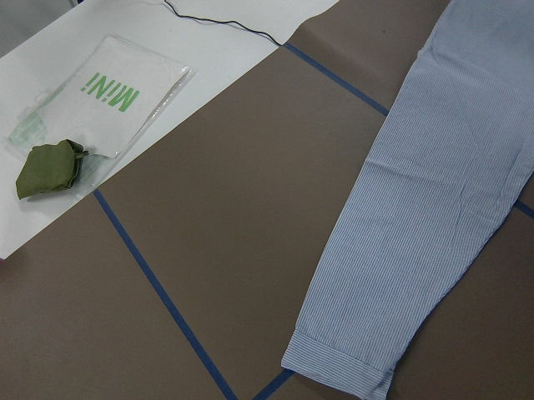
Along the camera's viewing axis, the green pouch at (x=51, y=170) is 74.3 centimeters out.
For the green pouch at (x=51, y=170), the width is 12.6 centimeters.
